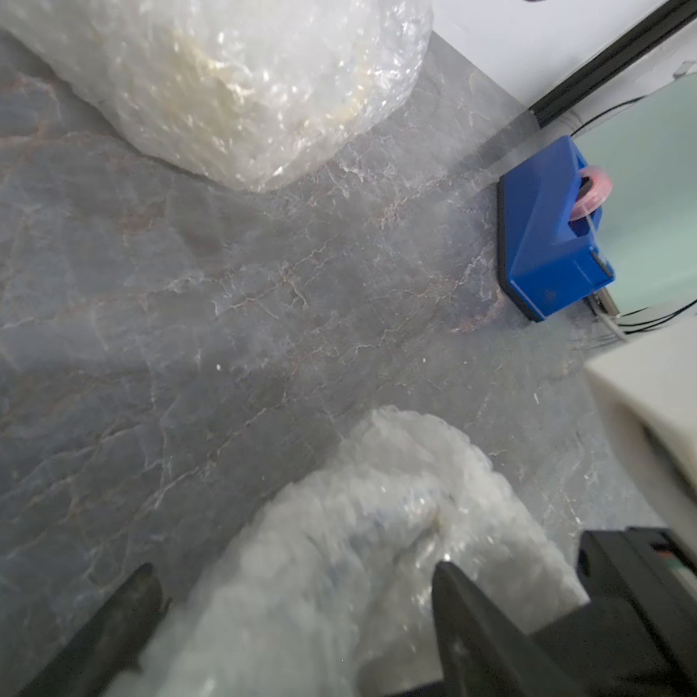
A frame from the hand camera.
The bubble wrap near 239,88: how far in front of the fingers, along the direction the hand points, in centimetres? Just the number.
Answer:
6.1
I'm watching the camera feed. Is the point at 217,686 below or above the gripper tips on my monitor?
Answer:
below
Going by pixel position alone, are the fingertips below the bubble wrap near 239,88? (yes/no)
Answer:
yes
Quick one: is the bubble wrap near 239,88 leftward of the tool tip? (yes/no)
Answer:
yes
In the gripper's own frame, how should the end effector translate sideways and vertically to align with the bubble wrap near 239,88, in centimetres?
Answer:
left by 1.5, up by 10.0
